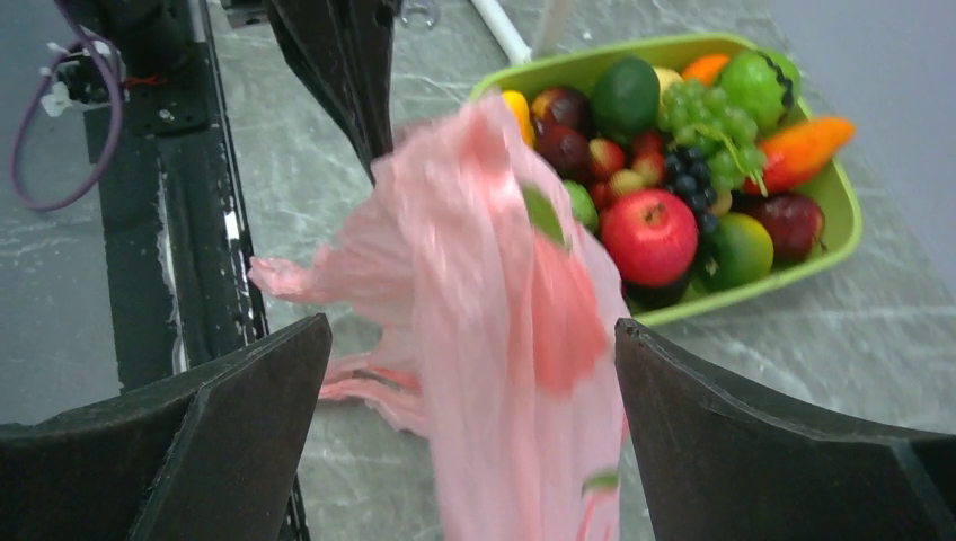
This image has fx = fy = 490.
Prompt: Is more or less of the red apple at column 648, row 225 found on the photo's right half than on its left half?
Response: More.

Prompt: The red apple would end up on which side, right or left, if the picture were turned through 180°?
Response: Left.

